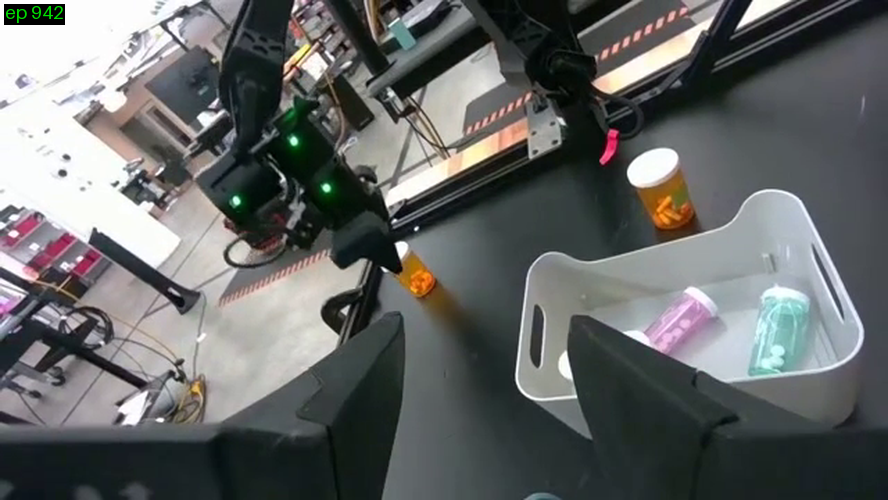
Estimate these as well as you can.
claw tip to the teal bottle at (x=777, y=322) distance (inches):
11
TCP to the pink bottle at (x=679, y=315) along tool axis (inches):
8
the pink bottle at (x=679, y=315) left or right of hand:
right
